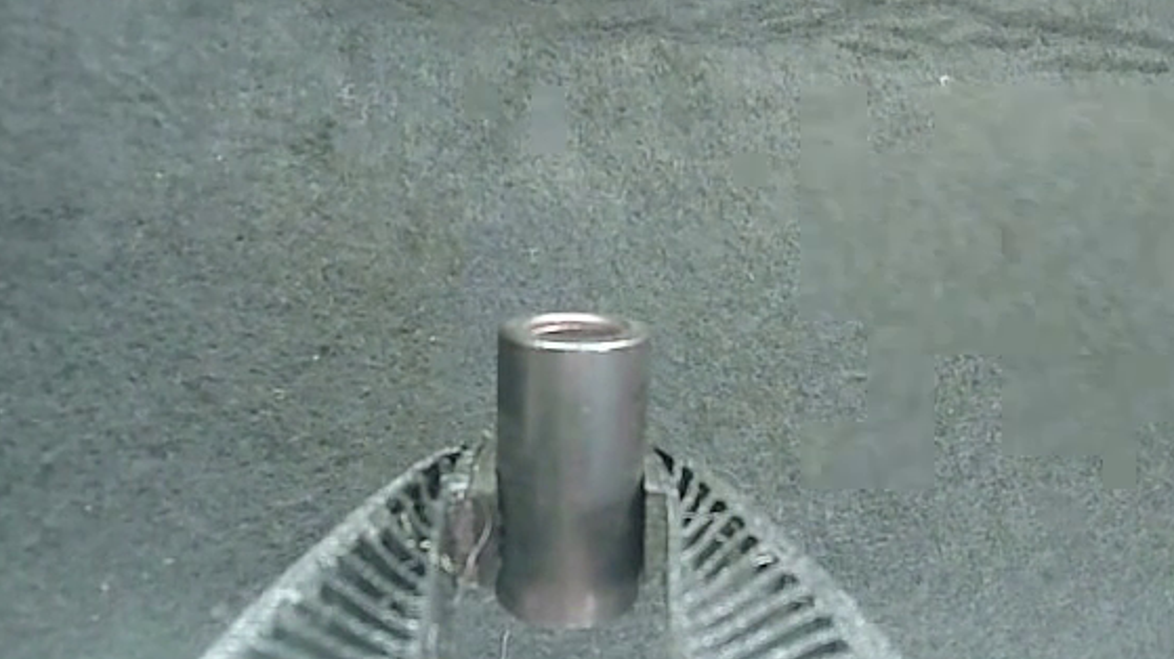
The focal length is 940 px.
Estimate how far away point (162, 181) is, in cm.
15.3
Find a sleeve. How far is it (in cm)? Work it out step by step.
Pixel: (570, 460)
Opposite edges: (567, 626), (575, 313)
Apparent size = sqrt((575 - 567)**2 + (626 - 313)**2) = 313 px
Actual size ~ 4.0 cm
Distance from the camera = focal length * actual size / apparent size = 940 * 4.0 / 313 = 12.0 cm
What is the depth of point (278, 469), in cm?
14.7
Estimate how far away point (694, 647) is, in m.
0.09
